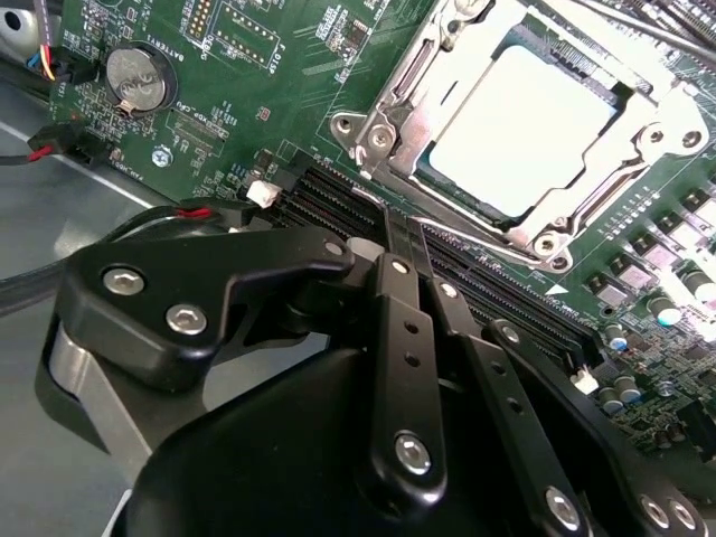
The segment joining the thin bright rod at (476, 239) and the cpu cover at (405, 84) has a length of 61 millimetres.
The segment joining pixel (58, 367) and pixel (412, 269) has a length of 85 millimetres.
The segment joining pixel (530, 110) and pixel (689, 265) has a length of 88 millimetres.
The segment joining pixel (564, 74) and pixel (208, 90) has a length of 112 millimetres.
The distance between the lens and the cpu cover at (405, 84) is 133 millimetres.
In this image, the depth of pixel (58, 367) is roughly 75 millimetres.
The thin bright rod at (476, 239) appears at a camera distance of 162 millimetres.
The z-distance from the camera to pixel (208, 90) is 148 millimetres.
